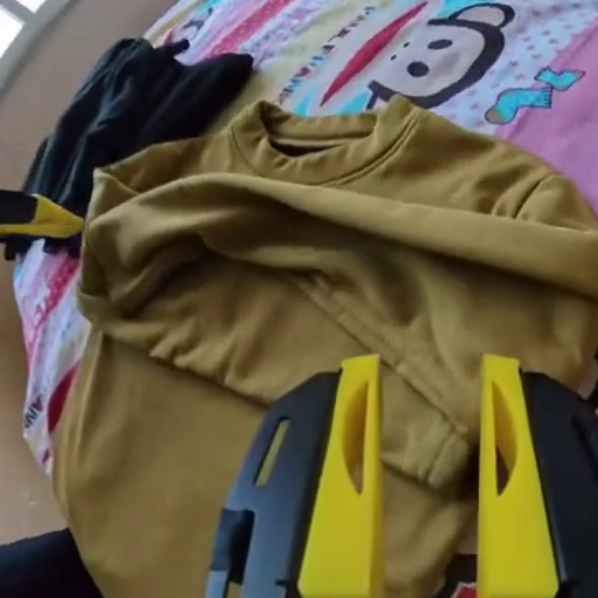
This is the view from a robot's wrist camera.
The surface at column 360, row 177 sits 0.302 meters from the camera.
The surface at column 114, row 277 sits 0.388 meters from the camera.
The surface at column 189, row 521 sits 0.270 meters from the camera.
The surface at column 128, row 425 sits 0.345 meters from the camera.
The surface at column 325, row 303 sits 0.273 meters from the camera.
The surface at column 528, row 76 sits 0.263 meters from the camera.
